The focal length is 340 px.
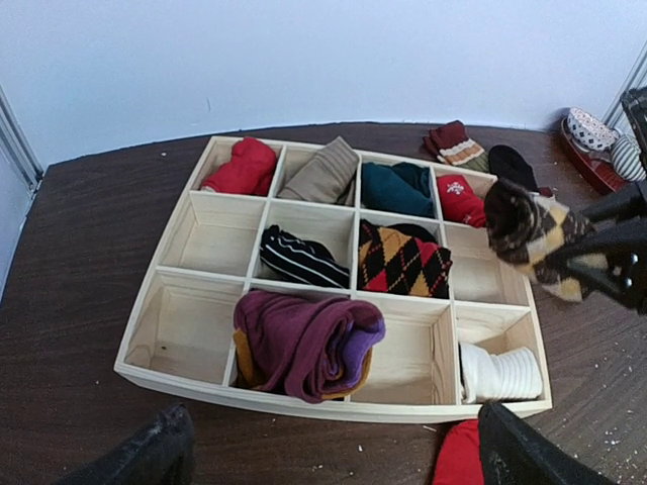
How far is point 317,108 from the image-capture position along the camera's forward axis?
0.47 meters

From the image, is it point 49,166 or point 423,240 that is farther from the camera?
point 49,166

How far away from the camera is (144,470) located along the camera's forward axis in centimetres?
6.4

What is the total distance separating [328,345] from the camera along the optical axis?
20.8 centimetres

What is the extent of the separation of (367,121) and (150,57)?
1.075ft

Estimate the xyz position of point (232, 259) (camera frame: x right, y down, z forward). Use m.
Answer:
(-0.097, 0.007, 0.318)

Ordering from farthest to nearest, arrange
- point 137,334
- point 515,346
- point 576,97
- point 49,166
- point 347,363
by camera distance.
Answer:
1. point 576,97
2. point 49,166
3. point 515,346
4. point 137,334
5. point 347,363

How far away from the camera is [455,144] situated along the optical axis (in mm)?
466

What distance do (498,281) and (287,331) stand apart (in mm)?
242

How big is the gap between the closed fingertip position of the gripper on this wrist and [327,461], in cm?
17.4

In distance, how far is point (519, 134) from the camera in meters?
0.55

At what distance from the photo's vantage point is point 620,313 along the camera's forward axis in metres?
0.34

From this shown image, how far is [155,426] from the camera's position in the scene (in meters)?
0.07

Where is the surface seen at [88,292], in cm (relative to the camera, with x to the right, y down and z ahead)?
(-24.9, 4.1, 28.3)

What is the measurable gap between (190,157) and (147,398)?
0.30 m

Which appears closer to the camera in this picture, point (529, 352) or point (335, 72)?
point (529, 352)

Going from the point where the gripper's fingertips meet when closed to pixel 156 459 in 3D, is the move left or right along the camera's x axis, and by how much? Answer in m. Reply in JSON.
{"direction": "left", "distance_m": 0.048}

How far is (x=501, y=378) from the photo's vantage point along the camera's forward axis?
0.23m

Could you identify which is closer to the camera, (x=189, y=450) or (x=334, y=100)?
(x=189, y=450)

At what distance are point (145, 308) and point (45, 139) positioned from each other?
371 millimetres

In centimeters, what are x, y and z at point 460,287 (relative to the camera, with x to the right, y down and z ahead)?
(12.9, 3.6, 32.8)

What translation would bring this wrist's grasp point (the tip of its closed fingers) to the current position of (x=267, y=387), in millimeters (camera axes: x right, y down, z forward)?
(-45, 39, 122)

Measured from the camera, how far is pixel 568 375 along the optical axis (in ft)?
0.93

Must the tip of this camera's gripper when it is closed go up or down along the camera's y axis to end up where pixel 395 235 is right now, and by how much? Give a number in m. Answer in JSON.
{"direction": "up", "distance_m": 0.066}

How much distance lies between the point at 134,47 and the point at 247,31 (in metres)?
0.14

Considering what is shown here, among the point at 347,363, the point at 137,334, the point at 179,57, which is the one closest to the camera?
the point at 347,363

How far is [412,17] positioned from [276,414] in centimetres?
49.4
